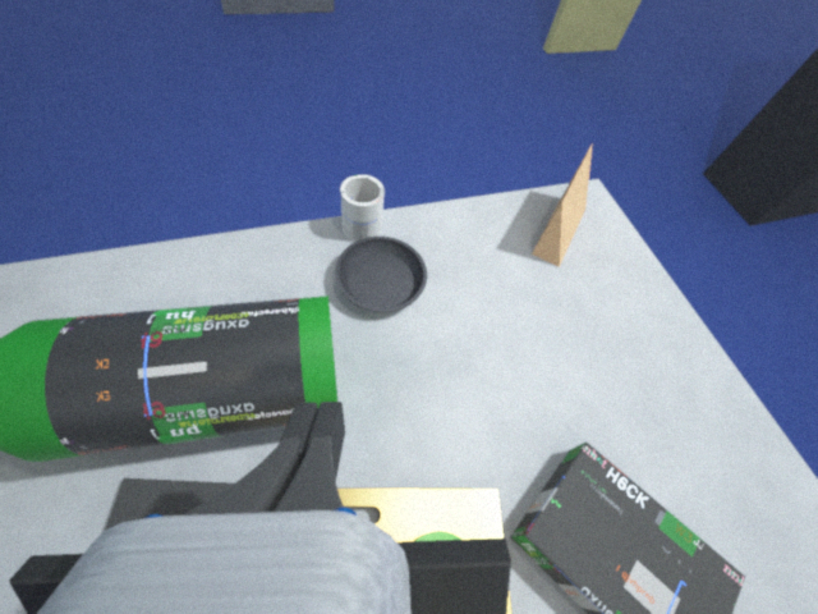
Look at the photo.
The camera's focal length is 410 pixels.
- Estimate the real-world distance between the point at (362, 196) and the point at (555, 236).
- 6 in
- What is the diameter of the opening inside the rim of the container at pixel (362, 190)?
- 1 in
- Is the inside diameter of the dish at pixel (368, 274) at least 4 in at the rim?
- no
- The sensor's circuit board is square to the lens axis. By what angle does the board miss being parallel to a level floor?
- 32°
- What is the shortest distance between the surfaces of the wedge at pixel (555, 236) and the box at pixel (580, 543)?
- 6 in
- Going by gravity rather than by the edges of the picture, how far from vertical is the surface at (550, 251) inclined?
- 0°
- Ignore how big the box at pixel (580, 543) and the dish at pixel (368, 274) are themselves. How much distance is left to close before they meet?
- 5 in
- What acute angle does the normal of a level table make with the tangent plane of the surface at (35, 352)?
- 86°
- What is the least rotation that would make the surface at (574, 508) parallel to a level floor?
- 0°
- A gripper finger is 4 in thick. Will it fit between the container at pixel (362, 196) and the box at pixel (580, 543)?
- yes
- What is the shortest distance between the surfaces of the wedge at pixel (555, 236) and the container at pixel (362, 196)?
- 5 in
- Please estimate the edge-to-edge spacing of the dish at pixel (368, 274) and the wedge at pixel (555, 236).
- 4 in
